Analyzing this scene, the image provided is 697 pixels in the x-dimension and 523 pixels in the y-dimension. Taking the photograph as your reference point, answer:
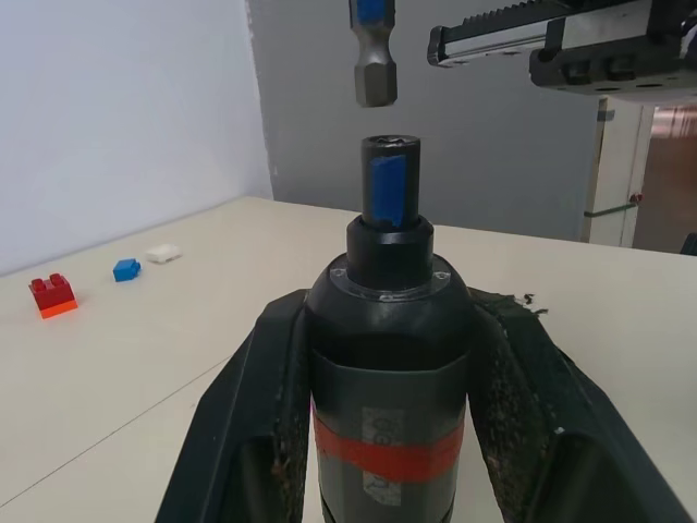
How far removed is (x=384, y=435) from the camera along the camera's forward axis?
7.8 cm

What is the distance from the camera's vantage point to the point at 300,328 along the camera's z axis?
78 millimetres

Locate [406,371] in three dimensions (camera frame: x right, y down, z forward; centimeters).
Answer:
(1.0, 1.8, 7.4)

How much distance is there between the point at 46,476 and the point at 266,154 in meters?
0.712

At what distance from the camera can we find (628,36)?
0.325ft

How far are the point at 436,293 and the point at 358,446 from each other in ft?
0.107

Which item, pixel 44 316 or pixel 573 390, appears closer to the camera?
pixel 573 390

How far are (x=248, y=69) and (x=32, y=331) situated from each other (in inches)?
23.32

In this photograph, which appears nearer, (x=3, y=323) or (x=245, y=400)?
(x=245, y=400)

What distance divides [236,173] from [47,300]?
452mm

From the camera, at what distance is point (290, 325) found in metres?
0.076

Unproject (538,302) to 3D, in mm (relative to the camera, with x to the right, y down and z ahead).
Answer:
(162, 31, 367)

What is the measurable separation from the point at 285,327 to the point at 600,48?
10.1cm

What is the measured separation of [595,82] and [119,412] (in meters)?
0.315

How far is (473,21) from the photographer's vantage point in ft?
0.432

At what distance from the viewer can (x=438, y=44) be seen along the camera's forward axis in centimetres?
14.3

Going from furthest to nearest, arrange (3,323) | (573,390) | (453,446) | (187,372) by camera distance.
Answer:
(3,323) > (187,372) > (453,446) > (573,390)

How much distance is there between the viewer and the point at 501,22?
4.90 inches

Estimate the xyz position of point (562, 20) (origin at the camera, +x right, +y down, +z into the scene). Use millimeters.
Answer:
(55, -64, 110)

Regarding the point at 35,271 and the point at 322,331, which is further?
the point at 35,271

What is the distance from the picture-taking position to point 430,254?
78 mm

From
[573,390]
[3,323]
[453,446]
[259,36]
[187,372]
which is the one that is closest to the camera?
[573,390]

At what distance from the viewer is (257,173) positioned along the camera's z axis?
0.855 metres
